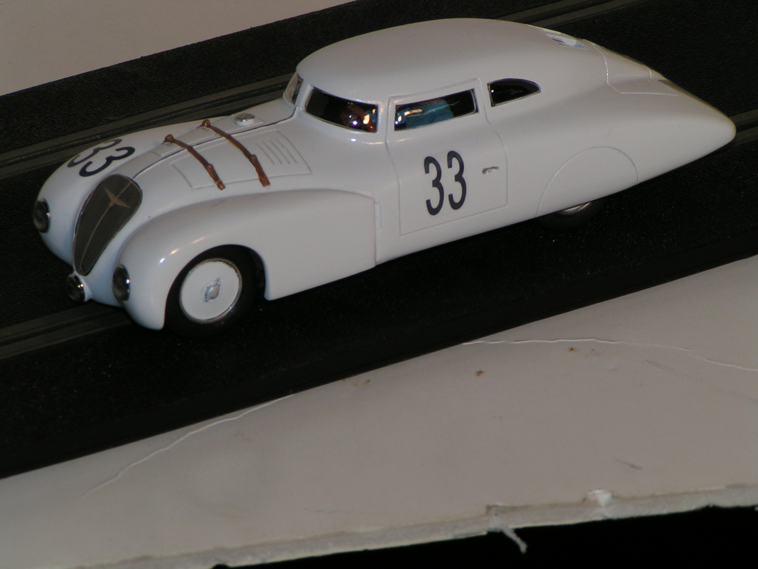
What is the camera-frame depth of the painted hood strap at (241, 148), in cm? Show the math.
Opposite edges: (205, 119), (270, 184)
Real span parallel to the image plane ≈ 1.8 cm
Apparent span = √((270 − 205)² + (184 − 119)²) = 92 px
Focal length ≈ 4500 px
Depth = focal length × real span / apparent span = 4500 × 1.8 / 92 = 88.0 cm
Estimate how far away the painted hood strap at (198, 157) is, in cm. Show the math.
Opposite edges: (165, 136), (225, 187)
Real span parallel to the image plane ≈ 1.5 cm
Apparent span = √((225 − 165)² + (187 − 136)²) = 79 px
Depth = focal length × real span / apparent span = 4500 × 1.5 / 79 = 85.4 cm
